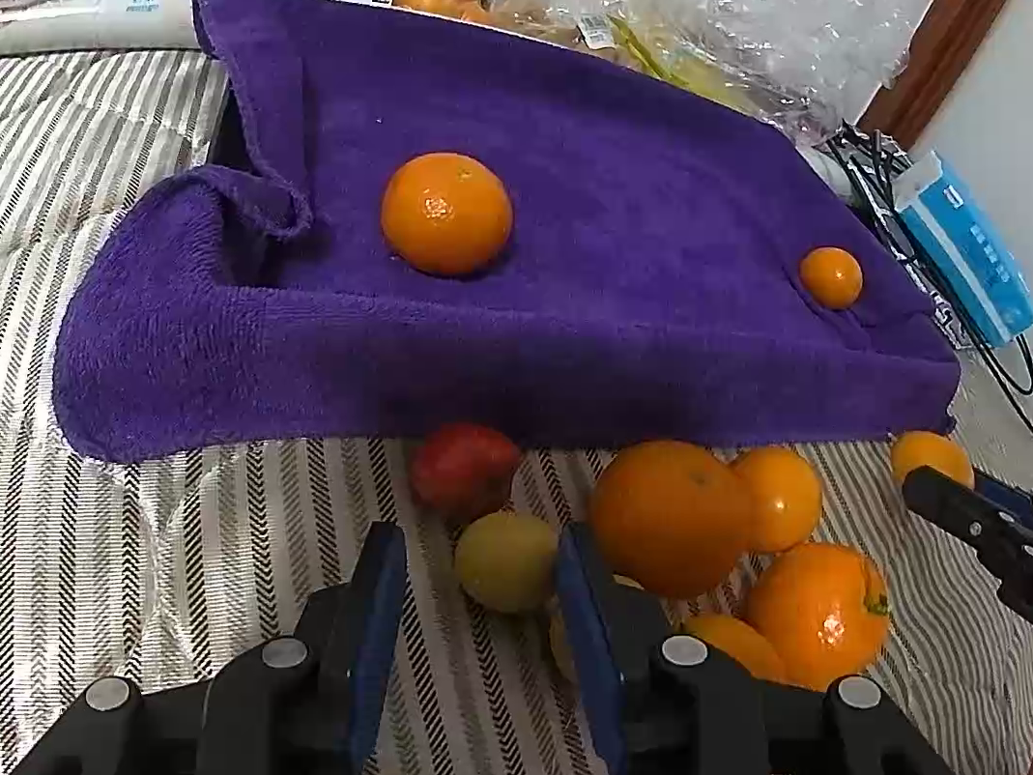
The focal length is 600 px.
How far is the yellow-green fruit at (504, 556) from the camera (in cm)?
13.4
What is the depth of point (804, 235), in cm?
30.7
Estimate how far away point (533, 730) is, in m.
0.120
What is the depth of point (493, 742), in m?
0.115
